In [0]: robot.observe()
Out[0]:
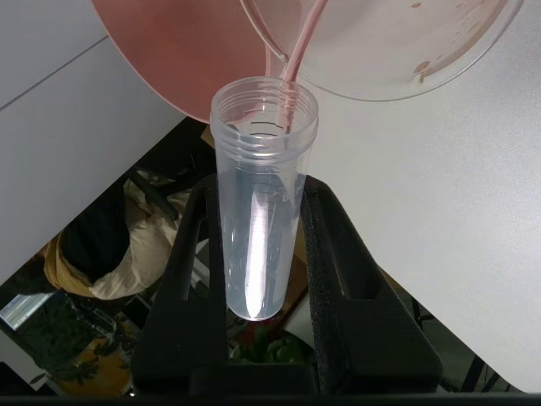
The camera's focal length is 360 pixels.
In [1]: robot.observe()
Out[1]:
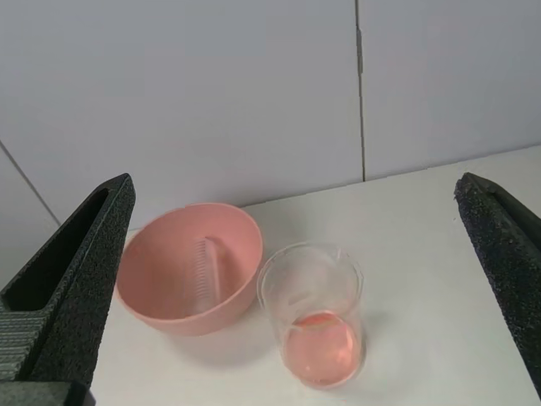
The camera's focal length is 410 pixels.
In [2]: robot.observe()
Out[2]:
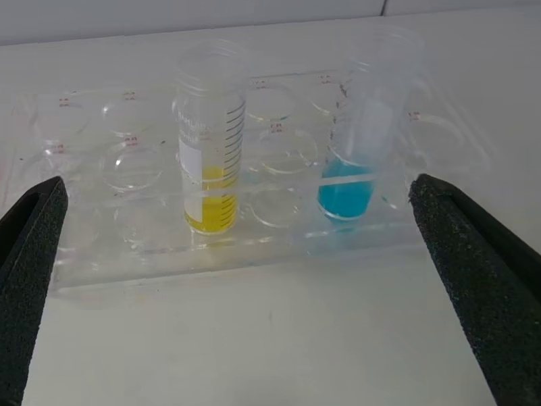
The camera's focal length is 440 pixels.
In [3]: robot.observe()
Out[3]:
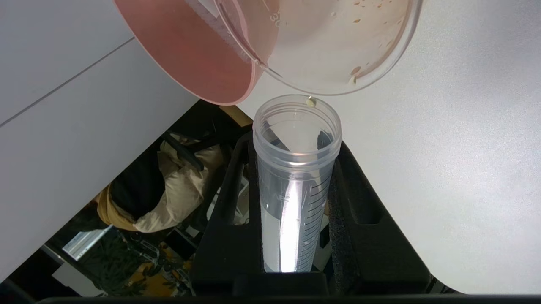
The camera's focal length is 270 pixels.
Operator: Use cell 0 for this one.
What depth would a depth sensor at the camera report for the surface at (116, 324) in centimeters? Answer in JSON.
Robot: {"estimate_cm": 234.3}
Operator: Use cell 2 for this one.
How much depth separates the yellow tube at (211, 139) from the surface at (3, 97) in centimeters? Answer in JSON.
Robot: {"estimate_cm": 14.1}
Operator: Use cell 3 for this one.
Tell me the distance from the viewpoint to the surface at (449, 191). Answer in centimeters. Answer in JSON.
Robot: {"estimate_cm": 26.0}
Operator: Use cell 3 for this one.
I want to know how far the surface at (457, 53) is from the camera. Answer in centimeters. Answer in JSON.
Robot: {"estimate_cm": 17.2}
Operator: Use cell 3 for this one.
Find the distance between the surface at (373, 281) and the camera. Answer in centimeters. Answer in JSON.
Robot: {"estimate_cm": 6.3}
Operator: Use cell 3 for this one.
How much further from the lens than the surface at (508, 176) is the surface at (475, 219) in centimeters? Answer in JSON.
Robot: {"estimate_cm": 5.6}
